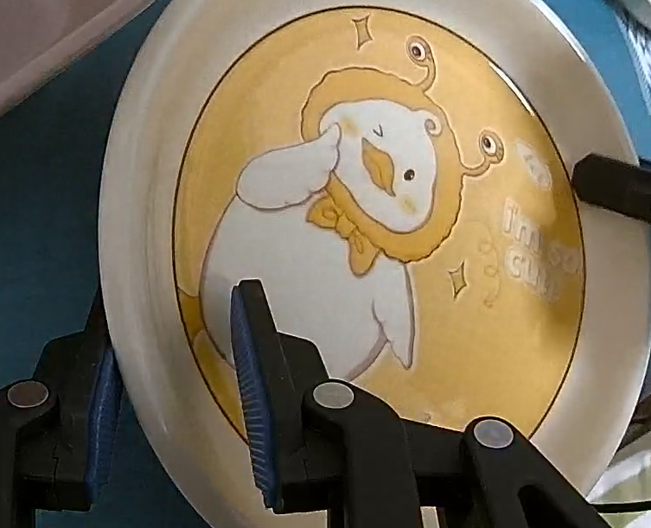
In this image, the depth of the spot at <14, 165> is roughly 13.7 centimetres.
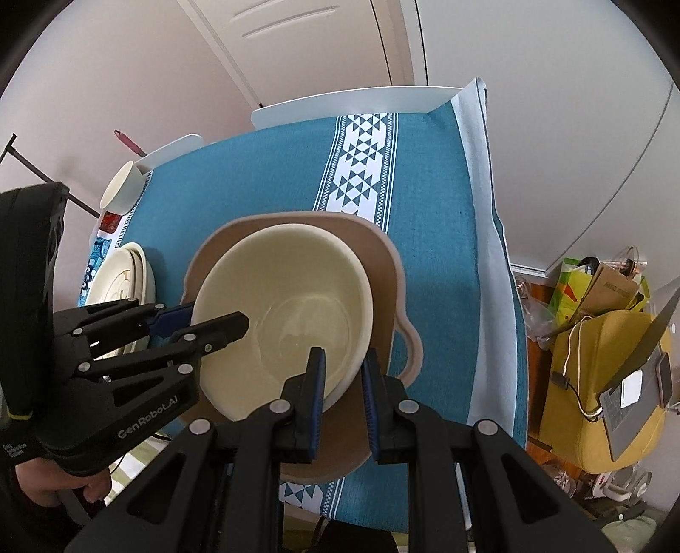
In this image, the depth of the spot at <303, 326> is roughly 16.8 centimetres.
